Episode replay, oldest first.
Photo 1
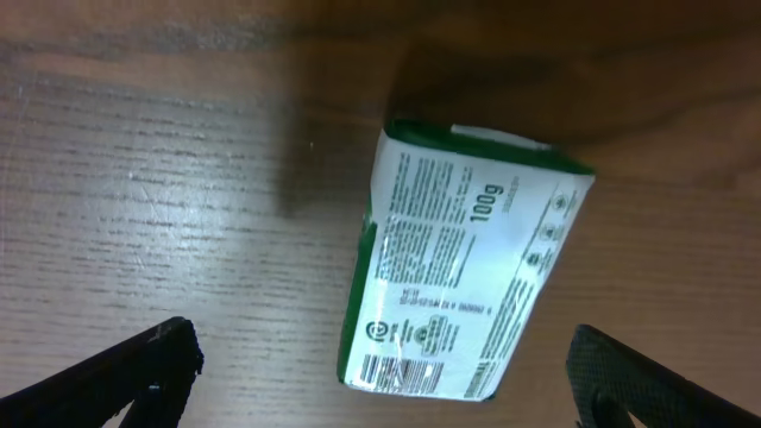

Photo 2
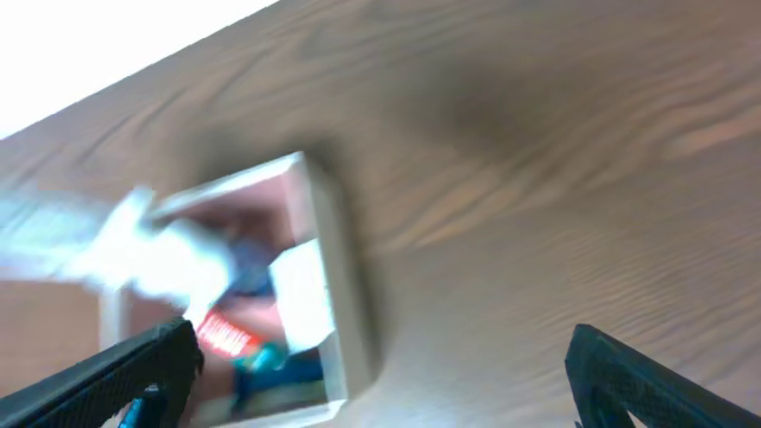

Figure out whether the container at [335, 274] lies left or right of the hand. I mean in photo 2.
left

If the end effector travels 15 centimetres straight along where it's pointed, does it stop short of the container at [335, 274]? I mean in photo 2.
yes

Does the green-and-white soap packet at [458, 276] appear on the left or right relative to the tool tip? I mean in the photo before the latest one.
right

